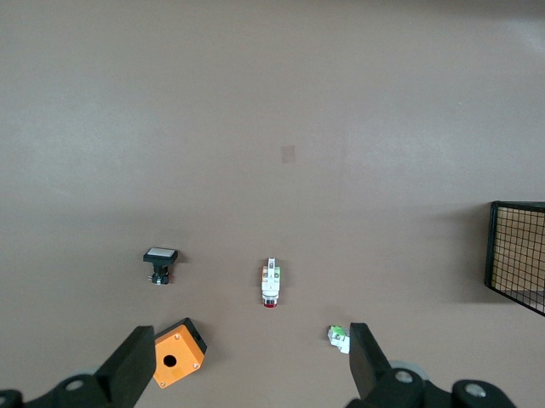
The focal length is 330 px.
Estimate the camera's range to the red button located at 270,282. ~559 millimeters
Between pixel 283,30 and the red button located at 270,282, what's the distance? ~424 millimeters
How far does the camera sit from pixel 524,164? ~576 millimeters
